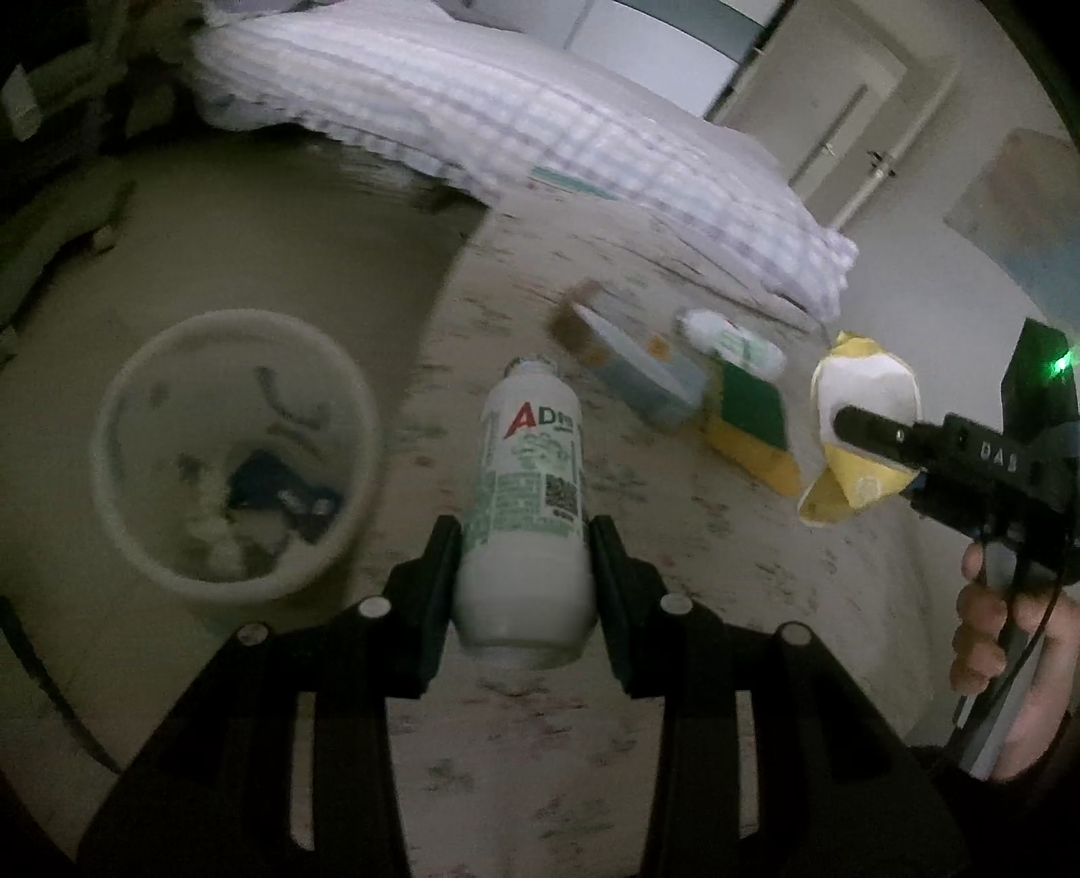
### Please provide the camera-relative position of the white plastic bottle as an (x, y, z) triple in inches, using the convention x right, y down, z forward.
[0.1, 0.6, 4.3]

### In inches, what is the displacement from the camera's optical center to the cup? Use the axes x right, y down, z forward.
[7.4, -0.9, 6.6]

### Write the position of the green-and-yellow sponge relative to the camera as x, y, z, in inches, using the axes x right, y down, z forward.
[6.5, -0.3, 10.5]

